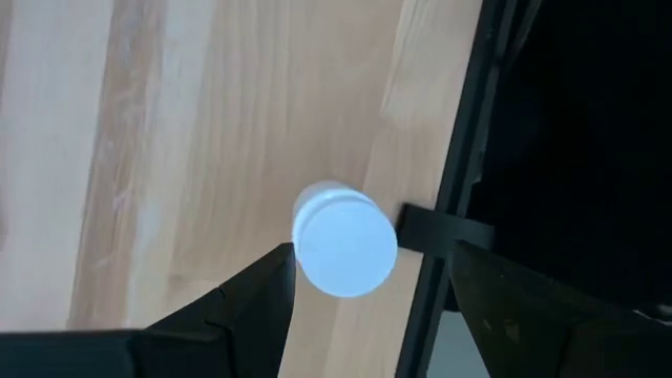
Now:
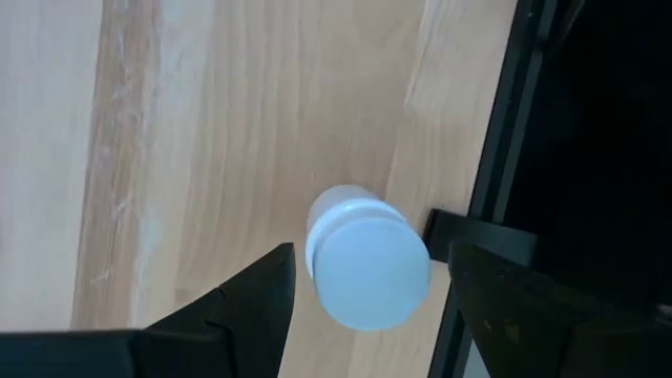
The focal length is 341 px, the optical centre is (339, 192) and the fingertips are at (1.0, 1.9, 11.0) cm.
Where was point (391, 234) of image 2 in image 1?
[364, 218]
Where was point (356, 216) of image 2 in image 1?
[335, 201]
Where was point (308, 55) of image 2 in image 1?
[296, 67]
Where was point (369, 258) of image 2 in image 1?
[345, 237]
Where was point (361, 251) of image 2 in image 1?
[339, 231]
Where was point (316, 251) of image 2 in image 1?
[301, 232]
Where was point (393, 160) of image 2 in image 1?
[369, 159]
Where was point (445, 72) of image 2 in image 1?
[416, 82]
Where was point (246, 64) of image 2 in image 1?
[240, 73]
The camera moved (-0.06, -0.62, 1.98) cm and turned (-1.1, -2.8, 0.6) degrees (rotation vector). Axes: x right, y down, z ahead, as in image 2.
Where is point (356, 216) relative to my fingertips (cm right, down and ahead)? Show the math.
In image 1: (335, 201)
Lens distortion: small
Corrected for the turn = (335, 201) rotated by (1.1, 2.8, -0.6) degrees = (352, 194)
Disparity in y = 194 - 216 = -22 px
Pixels from centre = 194 - 192 = 2 px
Depth = (focal length · move down - pixels from centre · move ahead) / disparity = (341 · (-0.62) - 2 · 1.98) / (-22) = (-211.42 - 3.96) / (-22) = -215.38 / (-22) = 9.8 cm
Right of the camera = (x - centre x) · depth / focal length = (356 - 339) · 9.8 / 341 = 0.5 cm
Down from the camera = (y - centre y) · depth / focal length = (216 - 192) · 9.8 / 341 = 0.7 cm
From the fingertips = (right, down, depth) - fingertips = (0.5, 0.7, 9.8) - (1.0, 1.9, 11.0) = (-0.5, -1.2, -1.2) cm
Between the fingers? maybe
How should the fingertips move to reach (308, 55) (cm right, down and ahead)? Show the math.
In image 1: (296, 67)
Lens distortion: small
Corrected for the turn = (296, 67) rotated by (1.1, 2.8, -0.6) degrees = (311, 61)
Disparity in y = 61 - 55 = 6 px, too small to triangulate
Estimated depth ≈ 15.4 cm
Right of the camera = (x - centre x) · depth / focal length = (308 - 339) · 15.4 / 341 = -1.4 cm
Down from the camera = (y - centre y) · depth / focal length = (55 - 192) · 15.4 / 341 = -6.2 cm
From the fingertips = (right, down, depth) - fingertips = (-1.4, -6.2, 15.4) - (1.0, 1.9, 11.0) = (-2.4, -8.1, 4.4) cm
Between the fingers? no
